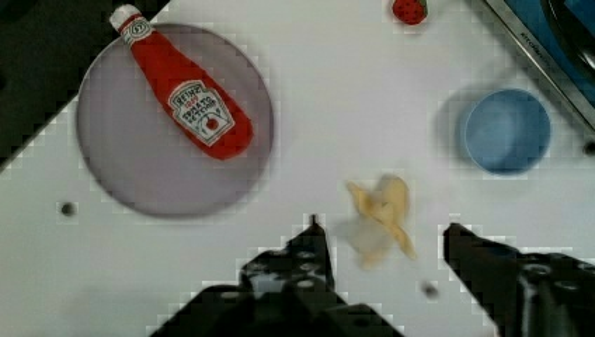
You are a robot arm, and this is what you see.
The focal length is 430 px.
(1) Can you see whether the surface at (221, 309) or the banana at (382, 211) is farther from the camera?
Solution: the banana at (382, 211)
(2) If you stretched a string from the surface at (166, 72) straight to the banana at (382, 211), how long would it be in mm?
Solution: 322 millimeters
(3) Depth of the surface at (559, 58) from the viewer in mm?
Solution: 539 millimeters
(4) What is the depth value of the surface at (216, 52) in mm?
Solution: 570 millimeters
